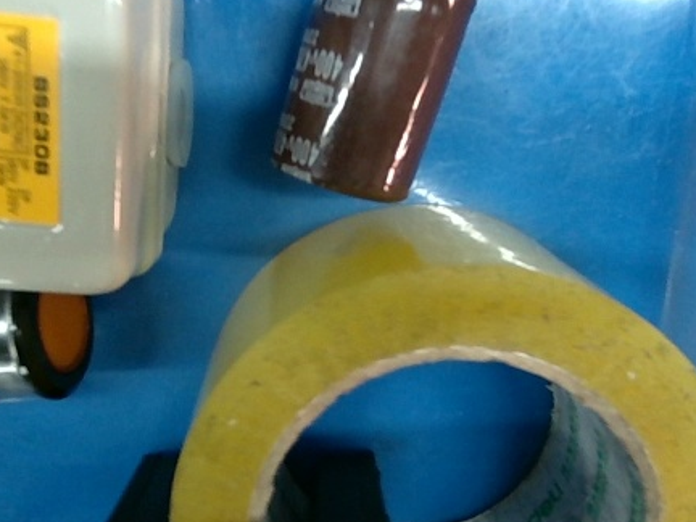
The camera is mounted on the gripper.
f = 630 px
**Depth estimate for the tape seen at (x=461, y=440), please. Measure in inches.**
6.7 in.

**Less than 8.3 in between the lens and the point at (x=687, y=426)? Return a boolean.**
True

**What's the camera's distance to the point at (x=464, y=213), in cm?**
I'd say 14.9 cm.

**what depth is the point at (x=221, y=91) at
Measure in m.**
It's roughly 0.138 m from the lens.

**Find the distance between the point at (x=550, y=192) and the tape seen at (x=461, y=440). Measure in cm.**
Approximately 6.9 cm.

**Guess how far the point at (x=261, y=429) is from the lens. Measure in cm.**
The depth is 11.0 cm.

